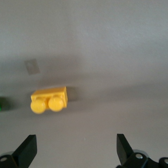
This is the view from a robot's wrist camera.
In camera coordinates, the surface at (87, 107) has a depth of 12 in.
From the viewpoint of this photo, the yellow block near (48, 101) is 10 in away.
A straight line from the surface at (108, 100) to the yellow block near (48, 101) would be 5 in long.
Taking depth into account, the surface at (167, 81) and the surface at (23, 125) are 14 in apart.
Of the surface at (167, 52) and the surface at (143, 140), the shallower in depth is the surface at (167, 52).
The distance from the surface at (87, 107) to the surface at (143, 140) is 7 in.
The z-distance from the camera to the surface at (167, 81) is 12 in.
